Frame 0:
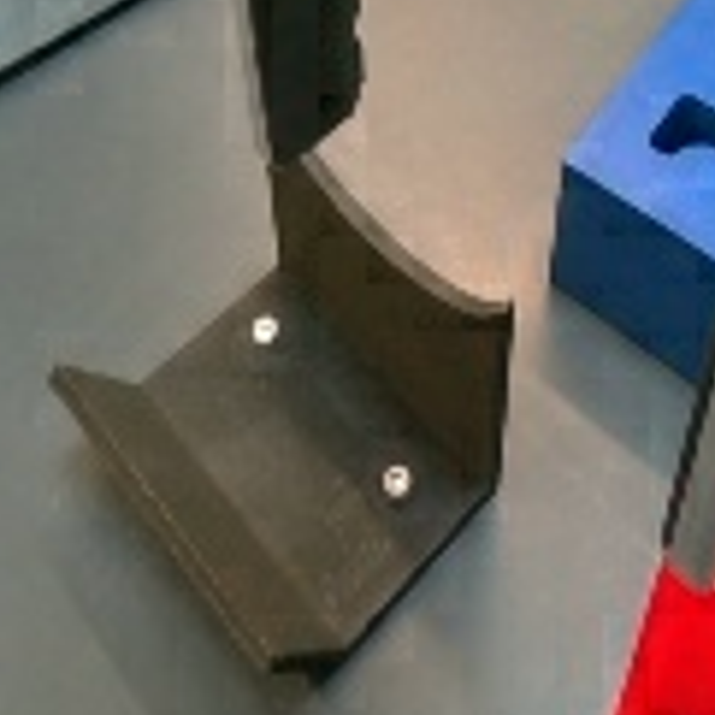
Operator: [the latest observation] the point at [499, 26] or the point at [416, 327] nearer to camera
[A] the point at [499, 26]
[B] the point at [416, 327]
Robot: B
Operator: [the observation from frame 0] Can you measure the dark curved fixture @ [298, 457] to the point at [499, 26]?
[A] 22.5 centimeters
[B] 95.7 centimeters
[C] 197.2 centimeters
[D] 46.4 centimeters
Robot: A
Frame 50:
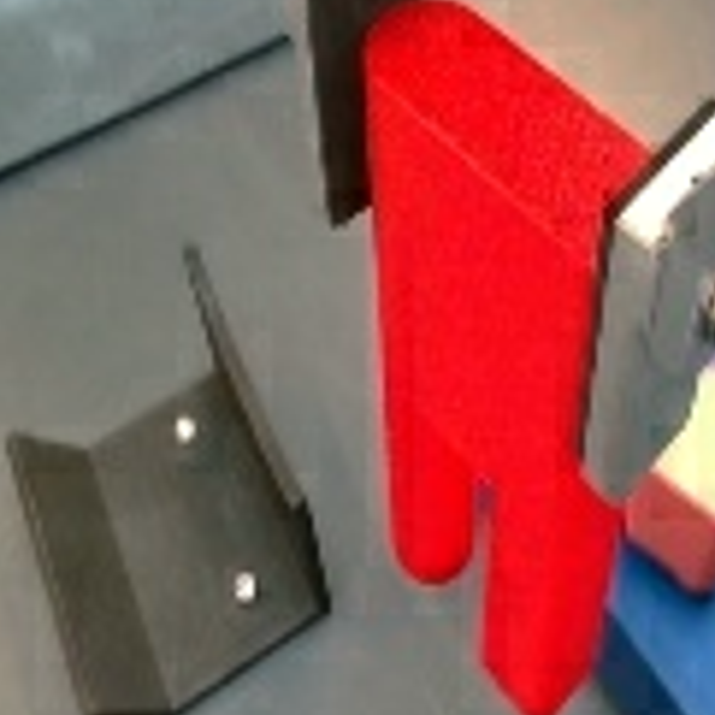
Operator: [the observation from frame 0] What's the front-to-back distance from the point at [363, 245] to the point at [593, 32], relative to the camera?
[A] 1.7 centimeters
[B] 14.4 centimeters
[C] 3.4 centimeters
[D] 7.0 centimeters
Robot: B
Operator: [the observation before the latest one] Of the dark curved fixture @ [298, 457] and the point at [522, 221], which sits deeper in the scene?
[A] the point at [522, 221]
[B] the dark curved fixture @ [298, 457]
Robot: A
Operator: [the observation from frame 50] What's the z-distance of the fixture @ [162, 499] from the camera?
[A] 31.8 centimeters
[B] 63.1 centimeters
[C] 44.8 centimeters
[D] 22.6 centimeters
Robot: C
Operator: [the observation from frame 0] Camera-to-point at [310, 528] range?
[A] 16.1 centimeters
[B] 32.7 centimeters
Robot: B
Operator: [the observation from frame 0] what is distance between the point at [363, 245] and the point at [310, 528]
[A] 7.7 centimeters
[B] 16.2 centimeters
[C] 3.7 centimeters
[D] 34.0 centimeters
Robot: A
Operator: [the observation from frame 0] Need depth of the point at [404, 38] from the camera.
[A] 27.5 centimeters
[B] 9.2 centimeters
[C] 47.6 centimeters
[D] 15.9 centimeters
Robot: C
